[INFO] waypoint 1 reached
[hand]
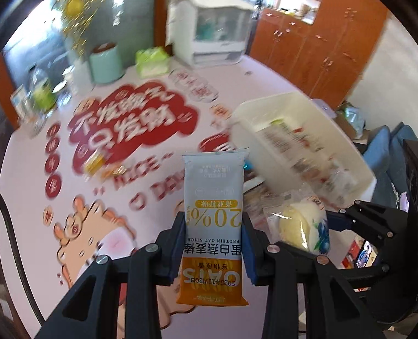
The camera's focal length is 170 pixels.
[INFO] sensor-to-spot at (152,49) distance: 45.6 cm
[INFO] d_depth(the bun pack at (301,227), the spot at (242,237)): 2.4 cm
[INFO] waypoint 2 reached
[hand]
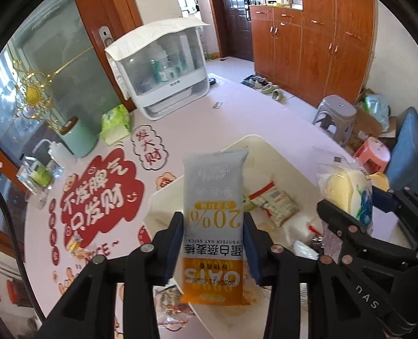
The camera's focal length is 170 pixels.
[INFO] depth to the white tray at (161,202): 27.6 cm
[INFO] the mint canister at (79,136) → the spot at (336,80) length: 187.7 cm
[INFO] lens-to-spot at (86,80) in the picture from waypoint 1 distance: 38.5 cm
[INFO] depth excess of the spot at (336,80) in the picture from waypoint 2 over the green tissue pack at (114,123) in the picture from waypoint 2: 59.9 cm
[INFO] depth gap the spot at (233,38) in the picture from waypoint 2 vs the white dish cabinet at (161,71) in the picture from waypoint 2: 188.9 cm
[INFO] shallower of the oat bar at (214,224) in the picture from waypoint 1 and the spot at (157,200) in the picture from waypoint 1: the oat bar at (214,224) in the picture from waypoint 1
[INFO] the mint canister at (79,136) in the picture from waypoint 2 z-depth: 45.0 cm
